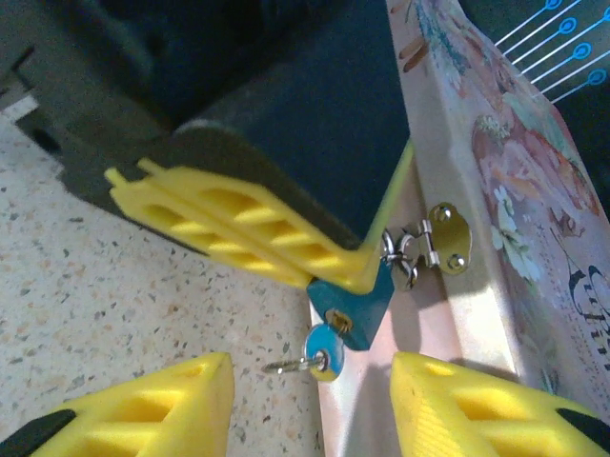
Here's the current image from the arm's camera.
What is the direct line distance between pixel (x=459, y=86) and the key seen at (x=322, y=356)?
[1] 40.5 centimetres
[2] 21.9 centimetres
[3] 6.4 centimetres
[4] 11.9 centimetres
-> [4]
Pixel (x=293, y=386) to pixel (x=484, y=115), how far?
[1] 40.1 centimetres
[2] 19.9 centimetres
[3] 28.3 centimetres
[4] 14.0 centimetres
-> [4]
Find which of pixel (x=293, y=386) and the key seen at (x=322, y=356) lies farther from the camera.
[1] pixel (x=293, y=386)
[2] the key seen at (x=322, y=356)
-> [1]
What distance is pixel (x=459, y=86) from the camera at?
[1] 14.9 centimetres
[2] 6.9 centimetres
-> [1]
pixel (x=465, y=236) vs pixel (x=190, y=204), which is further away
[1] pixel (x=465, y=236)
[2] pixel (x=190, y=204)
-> [1]
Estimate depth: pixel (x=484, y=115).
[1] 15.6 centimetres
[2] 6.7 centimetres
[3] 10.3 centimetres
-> [1]
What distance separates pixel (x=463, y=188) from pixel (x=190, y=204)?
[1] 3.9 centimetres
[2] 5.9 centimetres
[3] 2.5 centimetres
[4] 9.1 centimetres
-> [4]
